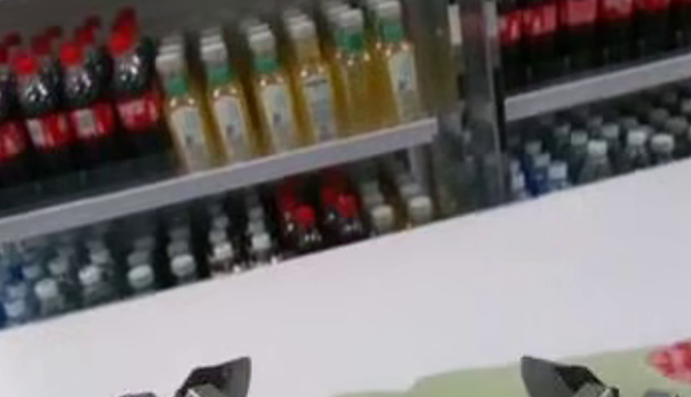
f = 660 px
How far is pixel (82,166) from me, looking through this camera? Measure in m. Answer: The depth is 1.052 meters.
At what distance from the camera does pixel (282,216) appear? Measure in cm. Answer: I'd estimate 122.1 centimeters.
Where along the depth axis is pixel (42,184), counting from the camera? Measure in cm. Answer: Looks like 104.7 centimeters.
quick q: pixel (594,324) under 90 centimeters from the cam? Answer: Yep
